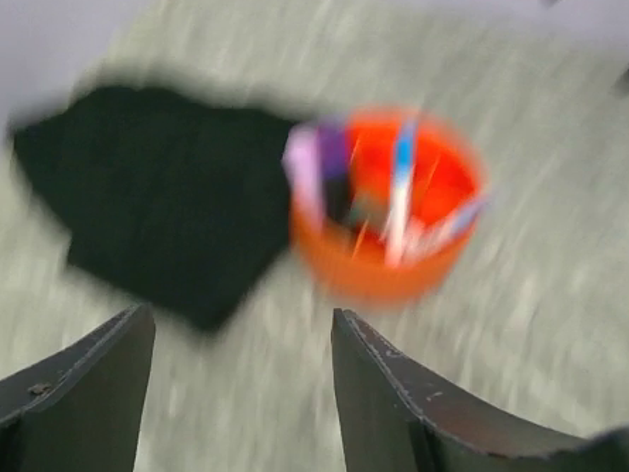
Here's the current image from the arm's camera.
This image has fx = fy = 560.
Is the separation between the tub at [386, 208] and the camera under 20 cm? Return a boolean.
false
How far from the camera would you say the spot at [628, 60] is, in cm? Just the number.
73.0
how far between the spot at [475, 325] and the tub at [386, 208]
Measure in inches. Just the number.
5.9
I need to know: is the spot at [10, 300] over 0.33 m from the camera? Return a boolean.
true
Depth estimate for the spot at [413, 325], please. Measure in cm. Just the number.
48.0
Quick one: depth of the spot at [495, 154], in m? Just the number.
0.611
